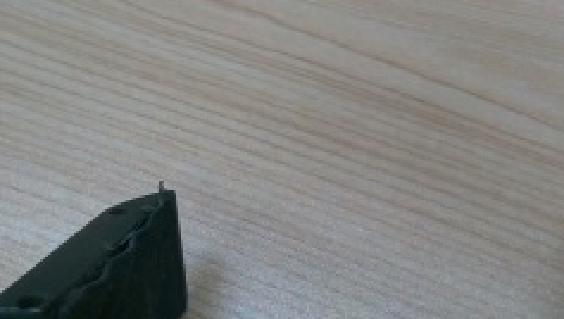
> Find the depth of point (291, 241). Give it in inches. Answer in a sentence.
The camera's distance to point (291, 241) comes out to 4.2 in.
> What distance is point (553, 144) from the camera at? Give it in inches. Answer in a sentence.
Point (553, 144) lies at roughly 4.3 in from the camera.
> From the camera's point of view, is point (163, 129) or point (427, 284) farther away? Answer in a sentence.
Between point (427, 284) and point (163, 129), the more distant from the lens is point (163, 129).
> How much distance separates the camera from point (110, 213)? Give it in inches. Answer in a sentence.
The distance between the lens and point (110, 213) is 3.2 in.
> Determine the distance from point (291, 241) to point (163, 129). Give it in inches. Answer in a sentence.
From point (291, 241) to point (163, 129) it is 1.6 in.
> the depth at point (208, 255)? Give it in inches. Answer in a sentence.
The depth of point (208, 255) is 4.2 in.
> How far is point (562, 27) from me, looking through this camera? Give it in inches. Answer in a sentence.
The camera sees point (562, 27) at a depth of 4.9 in.
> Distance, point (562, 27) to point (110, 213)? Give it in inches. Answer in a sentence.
The estimated distance from point (110, 213) to point (562, 27) is 4.5 in.
